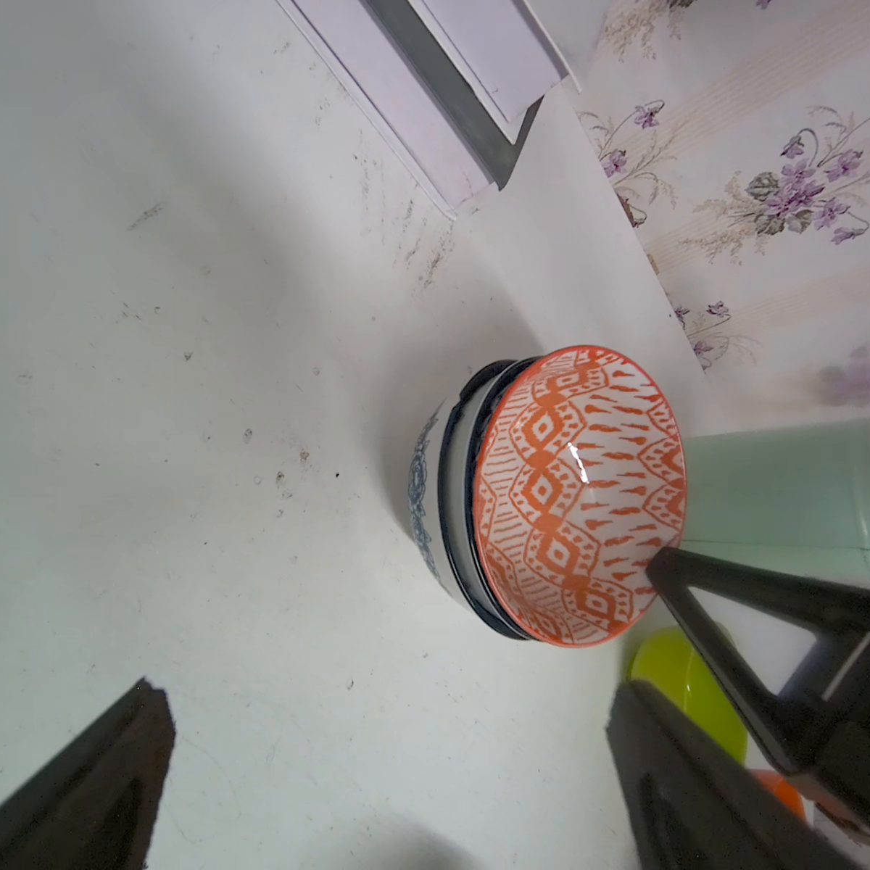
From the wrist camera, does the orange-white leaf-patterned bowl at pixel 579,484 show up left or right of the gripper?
Right.
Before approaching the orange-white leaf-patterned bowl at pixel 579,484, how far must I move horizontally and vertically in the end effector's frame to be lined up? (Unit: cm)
It's 9.2 cm right and 4.6 cm down in the gripper's frame.
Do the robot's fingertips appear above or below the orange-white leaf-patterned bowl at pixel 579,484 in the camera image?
In the camera image, the robot's fingertips are below the orange-white leaf-patterned bowl at pixel 579,484.
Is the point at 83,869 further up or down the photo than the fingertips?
The point at 83,869 is further down in the photo.
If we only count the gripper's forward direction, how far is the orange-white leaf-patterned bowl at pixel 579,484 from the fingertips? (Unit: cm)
14.4 cm in the pointing direction.
